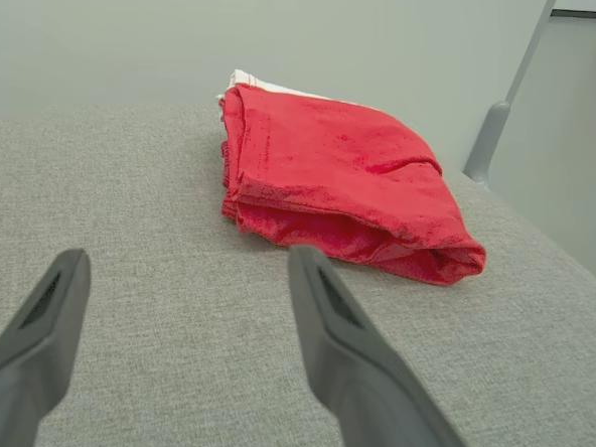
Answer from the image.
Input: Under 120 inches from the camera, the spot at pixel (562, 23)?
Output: no
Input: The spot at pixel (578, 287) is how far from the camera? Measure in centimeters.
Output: The camera is 34.7 centimeters from the spot at pixel (578, 287).
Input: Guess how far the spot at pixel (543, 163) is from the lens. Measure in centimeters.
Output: Its depth is about 200.6 centimeters.
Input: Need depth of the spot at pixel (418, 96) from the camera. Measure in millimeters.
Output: I'd estimate 959 millimeters.
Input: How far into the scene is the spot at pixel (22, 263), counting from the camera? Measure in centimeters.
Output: About 23.7 centimeters from the camera.
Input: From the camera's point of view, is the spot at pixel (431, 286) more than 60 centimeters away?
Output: no
